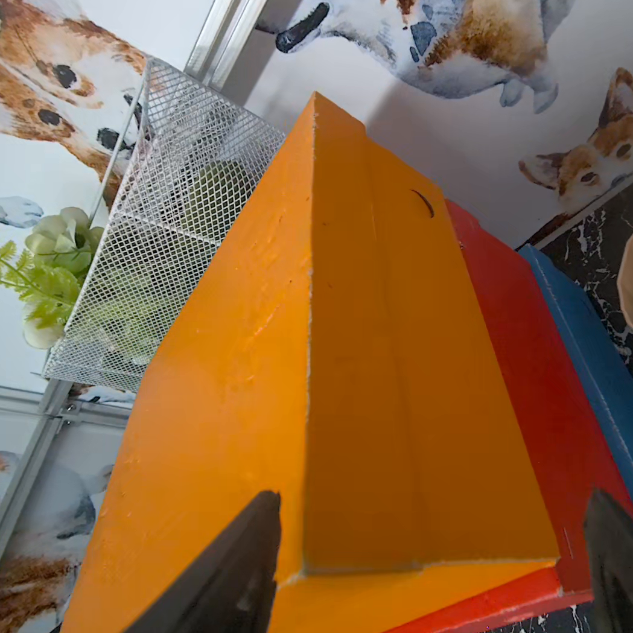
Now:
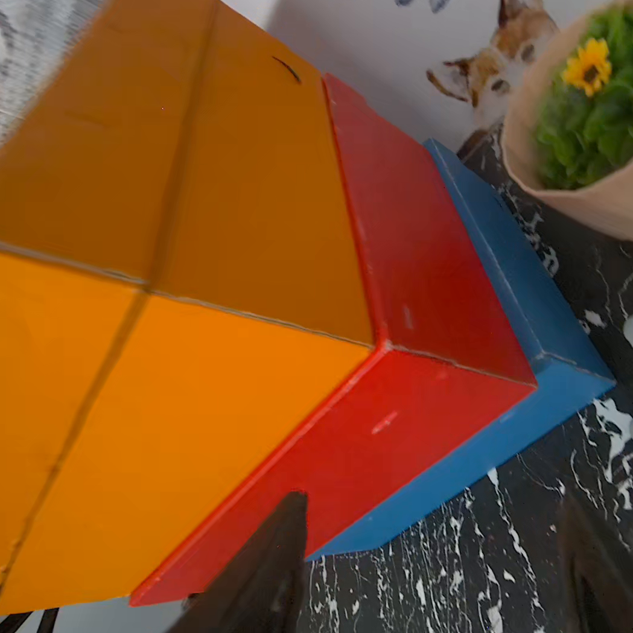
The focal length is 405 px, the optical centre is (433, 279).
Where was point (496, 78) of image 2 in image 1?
[587, 171]
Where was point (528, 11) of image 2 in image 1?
[631, 115]
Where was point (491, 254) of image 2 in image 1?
[603, 402]
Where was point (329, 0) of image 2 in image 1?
[437, 100]
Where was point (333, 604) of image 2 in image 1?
out of view
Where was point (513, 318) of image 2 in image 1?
[631, 484]
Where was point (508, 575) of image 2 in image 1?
on the gripper
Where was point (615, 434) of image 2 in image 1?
out of view
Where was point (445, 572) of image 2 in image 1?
out of view
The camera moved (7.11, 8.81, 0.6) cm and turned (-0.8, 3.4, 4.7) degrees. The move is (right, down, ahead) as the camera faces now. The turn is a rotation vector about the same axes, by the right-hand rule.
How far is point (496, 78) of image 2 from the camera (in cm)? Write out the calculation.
In image 1: (587, 171)
Lens distortion: small, but non-square pixels can throw off triangulation
Depth by eye ≈ 50.6 cm
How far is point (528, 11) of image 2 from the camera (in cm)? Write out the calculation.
In image 1: (631, 115)
Lens distortion: small, but non-square pixels can throw off triangulation
Depth by eye ≈ 45.7 cm
